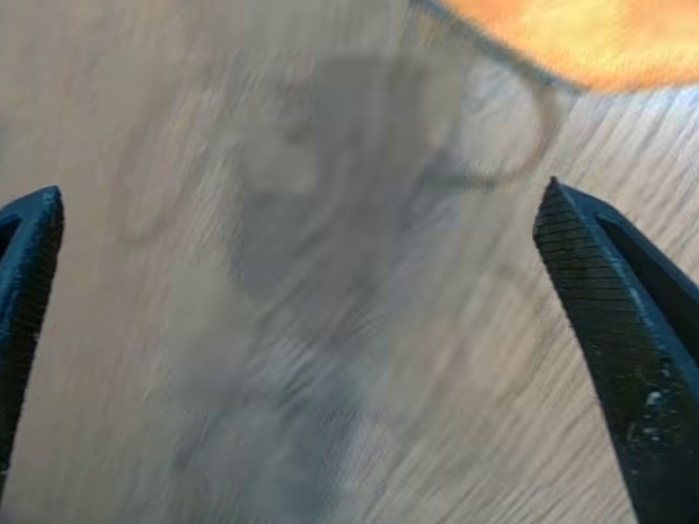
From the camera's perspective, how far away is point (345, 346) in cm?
39.0

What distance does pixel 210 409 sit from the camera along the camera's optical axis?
0.420 metres

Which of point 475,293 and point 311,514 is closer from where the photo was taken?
point 475,293

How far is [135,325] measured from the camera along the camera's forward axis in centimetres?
40.6

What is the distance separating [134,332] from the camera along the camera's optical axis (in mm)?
408

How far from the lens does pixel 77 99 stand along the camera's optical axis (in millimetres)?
356

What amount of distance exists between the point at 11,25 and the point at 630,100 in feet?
0.971

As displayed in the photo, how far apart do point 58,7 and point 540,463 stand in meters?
0.342

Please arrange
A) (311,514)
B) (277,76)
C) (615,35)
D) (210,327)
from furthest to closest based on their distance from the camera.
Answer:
(311,514) → (210,327) → (277,76) → (615,35)

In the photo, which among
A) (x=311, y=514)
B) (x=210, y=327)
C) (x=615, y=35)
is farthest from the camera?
(x=311, y=514)

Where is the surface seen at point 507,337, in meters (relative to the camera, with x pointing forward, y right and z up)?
(0.373, 0.076, -0.037)

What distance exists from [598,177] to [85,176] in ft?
0.834

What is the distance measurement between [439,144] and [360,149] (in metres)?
0.036

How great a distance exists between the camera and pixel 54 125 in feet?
1.194

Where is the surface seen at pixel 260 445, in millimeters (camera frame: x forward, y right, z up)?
(424, -54, -108)

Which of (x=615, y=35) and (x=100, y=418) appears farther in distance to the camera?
(x=100, y=418)

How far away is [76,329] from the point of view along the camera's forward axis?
0.414 meters

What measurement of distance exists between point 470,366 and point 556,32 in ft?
0.549

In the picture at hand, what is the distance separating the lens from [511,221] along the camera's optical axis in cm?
35.0

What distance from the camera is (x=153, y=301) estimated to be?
397mm

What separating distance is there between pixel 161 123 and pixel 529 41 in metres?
0.176

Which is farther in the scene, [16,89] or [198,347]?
[198,347]

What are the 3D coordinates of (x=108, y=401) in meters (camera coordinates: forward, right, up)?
(0.431, -0.150, -0.086)
